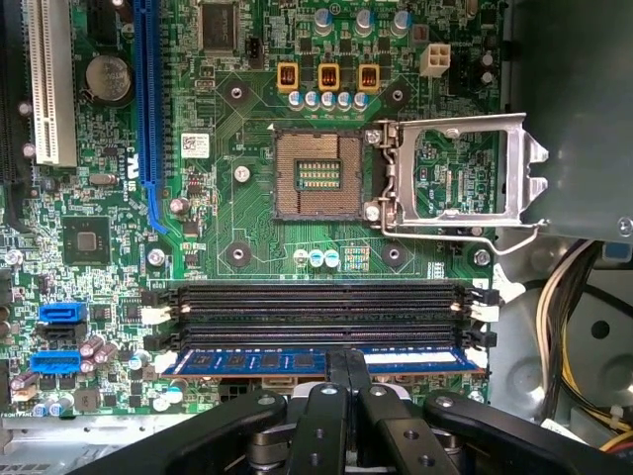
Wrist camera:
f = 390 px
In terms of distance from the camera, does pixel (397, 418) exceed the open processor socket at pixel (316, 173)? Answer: Nope
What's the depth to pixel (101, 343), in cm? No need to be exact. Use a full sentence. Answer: From the viewpoint of this photo, pixel (101, 343) is 19 cm away.
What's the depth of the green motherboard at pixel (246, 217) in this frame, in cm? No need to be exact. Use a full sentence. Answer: The estimated depth of the green motherboard at pixel (246, 217) from the camera is 19 cm.
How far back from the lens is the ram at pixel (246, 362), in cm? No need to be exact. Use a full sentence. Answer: Measured from the camera, the ram at pixel (246, 362) is 17 cm away.
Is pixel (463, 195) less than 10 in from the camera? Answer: Yep
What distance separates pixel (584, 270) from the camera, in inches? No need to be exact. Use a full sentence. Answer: From the viewpoint of this photo, pixel (584, 270) is 7 in away.
